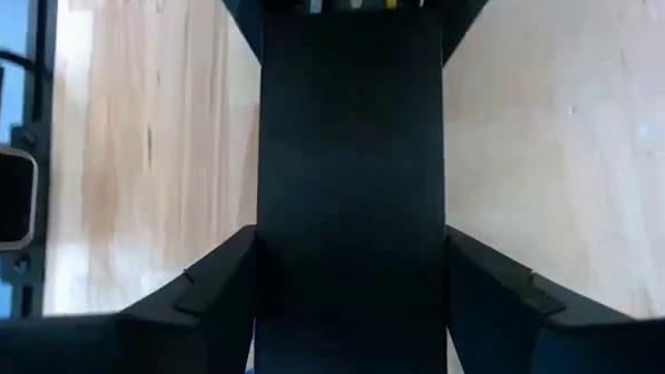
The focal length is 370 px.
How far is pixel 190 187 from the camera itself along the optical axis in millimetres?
169

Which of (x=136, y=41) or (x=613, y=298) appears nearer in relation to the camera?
(x=613, y=298)

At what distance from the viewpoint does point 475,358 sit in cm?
8.2

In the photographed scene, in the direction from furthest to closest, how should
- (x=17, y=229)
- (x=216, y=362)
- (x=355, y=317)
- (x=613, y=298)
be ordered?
(x=17, y=229)
(x=613, y=298)
(x=355, y=317)
(x=216, y=362)

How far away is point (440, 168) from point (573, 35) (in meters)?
0.107

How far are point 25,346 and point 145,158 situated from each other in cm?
16.0

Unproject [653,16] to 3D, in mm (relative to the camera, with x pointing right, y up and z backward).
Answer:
(123, 66, -144)

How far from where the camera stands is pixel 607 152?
0.458 feet

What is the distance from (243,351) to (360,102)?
0.064m

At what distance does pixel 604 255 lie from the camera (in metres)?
0.135

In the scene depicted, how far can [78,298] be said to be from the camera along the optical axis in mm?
170

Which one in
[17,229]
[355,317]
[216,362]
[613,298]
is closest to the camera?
[216,362]

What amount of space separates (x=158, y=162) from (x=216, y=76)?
0.051m

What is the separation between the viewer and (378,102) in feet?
0.305

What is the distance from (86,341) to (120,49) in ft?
0.671

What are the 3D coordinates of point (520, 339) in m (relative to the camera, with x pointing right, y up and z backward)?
(0.034, -0.027, -0.067)

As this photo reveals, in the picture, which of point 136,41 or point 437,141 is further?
point 136,41

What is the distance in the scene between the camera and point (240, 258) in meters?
0.077

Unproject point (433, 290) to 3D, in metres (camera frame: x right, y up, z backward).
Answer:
(0.023, -0.024, -0.087)

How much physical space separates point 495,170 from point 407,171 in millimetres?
71

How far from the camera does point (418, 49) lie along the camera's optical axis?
0.310 ft

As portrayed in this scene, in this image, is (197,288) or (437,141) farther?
(437,141)

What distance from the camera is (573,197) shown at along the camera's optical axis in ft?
0.457
